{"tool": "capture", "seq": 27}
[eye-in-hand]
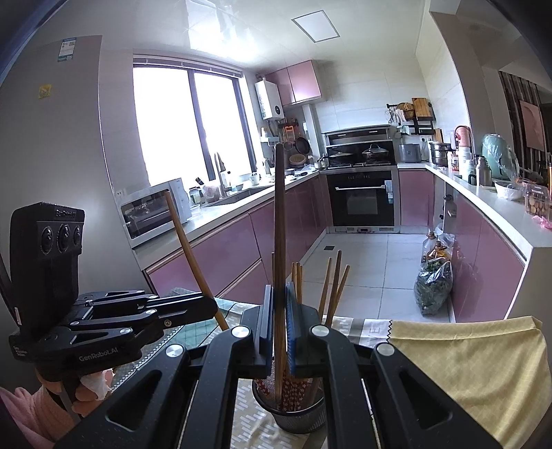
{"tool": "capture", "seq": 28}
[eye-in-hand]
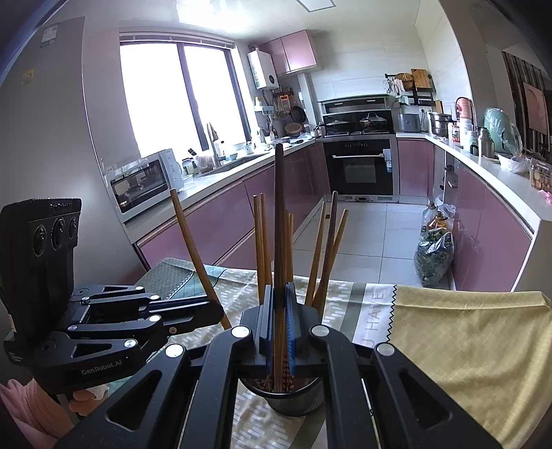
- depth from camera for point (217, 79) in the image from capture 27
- Point (217, 79) in the image from capture 27 appears at a camera distance of 1.81 m.
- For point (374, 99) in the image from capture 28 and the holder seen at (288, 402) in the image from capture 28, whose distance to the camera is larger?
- Of point (374, 99) in the image from capture 28 and the holder seen at (288, 402) in the image from capture 28, the more distant from the viewpoint is point (374, 99) in the image from capture 28.
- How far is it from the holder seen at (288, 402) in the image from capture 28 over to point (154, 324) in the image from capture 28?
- The actual distance between the holder seen at (288, 402) in the image from capture 28 and point (154, 324) in the image from capture 28 is close to 0.14 m.
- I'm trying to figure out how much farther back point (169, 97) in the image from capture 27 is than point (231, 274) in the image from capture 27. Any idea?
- Taking point (231, 274) in the image from capture 27 as the reference, point (169, 97) in the image from capture 27 is farther away by 0.20 m.
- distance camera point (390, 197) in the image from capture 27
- The estimated depth of point (390, 197) in the image from capture 27 from the camera is 2.05 m.
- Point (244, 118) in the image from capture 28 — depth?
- Measured from the camera, point (244, 118) in the image from capture 28 is 2.17 m away.
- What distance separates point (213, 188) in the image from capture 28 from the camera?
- From the lens, point (213, 188) in the image from capture 28 is about 1.02 m away.
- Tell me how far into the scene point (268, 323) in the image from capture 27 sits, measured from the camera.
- By my estimate, point (268, 323) in the image from capture 27 is 0.09 m from the camera.
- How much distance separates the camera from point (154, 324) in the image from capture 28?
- Point (154, 324) in the image from capture 28 sits 0.10 m from the camera.
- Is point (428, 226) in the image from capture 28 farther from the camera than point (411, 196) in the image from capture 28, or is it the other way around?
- Looking at point (428, 226) in the image from capture 28 and point (411, 196) in the image from capture 28, the one further back is point (411, 196) in the image from capture 28.
